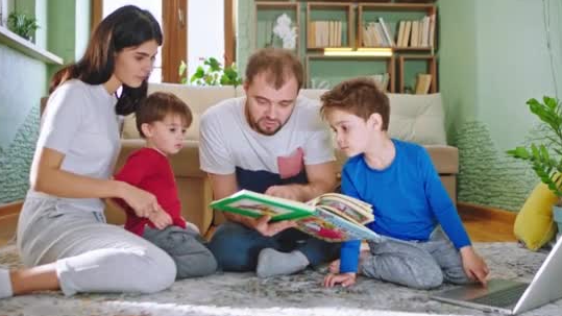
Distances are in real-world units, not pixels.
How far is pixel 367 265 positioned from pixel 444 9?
11.2 ft

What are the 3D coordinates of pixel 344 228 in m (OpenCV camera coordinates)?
(0.15, 0.17, 1.37)

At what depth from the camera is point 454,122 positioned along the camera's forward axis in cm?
422

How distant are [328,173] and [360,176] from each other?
0.64 ft

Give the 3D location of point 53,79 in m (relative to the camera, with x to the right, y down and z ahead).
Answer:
(-0.63, -0.22, 1.62)

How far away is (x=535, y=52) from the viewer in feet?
9.56

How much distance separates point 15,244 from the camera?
7.95 ft

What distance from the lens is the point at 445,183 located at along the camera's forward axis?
3.41 metres

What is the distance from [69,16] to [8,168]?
165 cm

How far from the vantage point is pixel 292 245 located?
1.87 m

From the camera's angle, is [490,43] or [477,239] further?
[490,43]

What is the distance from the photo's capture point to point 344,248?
159 centimetres

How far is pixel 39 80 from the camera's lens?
4.43 m

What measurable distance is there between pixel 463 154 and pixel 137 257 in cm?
308

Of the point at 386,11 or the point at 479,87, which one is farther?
the point at 386,11

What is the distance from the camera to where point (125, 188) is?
56.4 inches

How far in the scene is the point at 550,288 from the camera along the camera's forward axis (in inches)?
51.9

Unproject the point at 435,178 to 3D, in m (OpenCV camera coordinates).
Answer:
(0.41, 0.06, 1.55)

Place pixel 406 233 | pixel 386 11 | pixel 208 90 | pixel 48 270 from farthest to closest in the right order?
1. pixel 386 11
2. pixel 208 90
3. pixel 406 233
4. pixel 48 270

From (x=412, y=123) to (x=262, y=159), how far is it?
2.20m

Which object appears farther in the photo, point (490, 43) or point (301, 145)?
point (490, 43)

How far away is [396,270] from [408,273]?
0.03m

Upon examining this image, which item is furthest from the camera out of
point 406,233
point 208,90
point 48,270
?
point 208,90
